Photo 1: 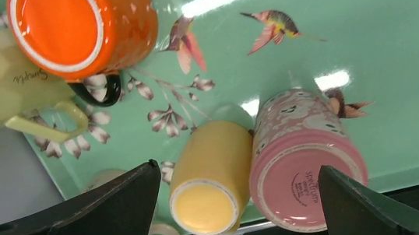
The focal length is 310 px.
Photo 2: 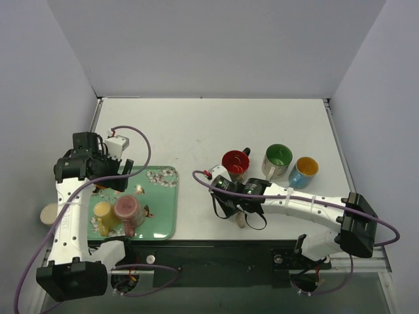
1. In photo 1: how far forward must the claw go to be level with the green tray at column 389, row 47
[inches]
6.6
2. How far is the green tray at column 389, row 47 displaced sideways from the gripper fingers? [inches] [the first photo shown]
right by 5.4
